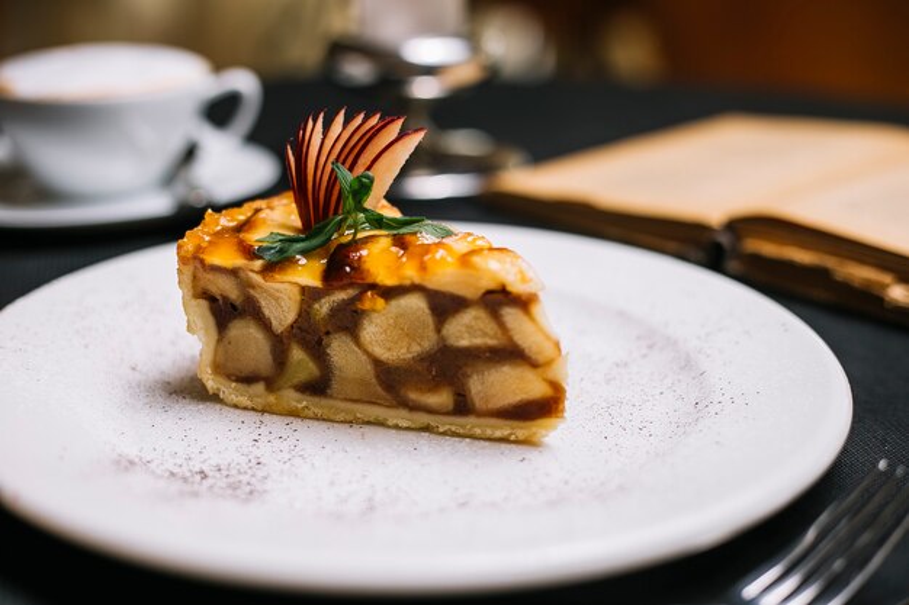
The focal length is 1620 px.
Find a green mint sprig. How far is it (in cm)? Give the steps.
Pixel: (346, 222)
Opposite edges: (253, 248), (445, 225)
Apparent size = √((445 - 253)² + (248 - 225)²) = 193 px
Physical size ≈ 5.7 cm
Distance from the camera = focal length × physical size / apparent size = 1620 × 5.7 / 193 = 47.8 cm
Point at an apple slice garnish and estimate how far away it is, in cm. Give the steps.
Pixel: (347, 151)
Opposite edges: (291, 187), (423, 128)
Apparent size = √((423 - 291)² + (187 - 128)²) = 145 px
Physical size ≈ 4.4 cm
Distance from the camera = focal length × physical size / apparent size = 1620 × 4.4 / 145 = 49.2 cm
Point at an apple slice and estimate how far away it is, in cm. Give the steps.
Pixel: (302, 176)
Opposite edges: (305, 231), (307, 118)
Apparent size = √((307 - 305)² + (231 - 118)²) = 113 px
Physical size ≈ 3.4 cm
Distance from the camera = focal length × physical size / apparent size = 1620 × 3.4 / 113 = 48.7 cm
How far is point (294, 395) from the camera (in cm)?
48.5
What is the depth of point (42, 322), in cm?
48.9
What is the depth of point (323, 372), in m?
0.483
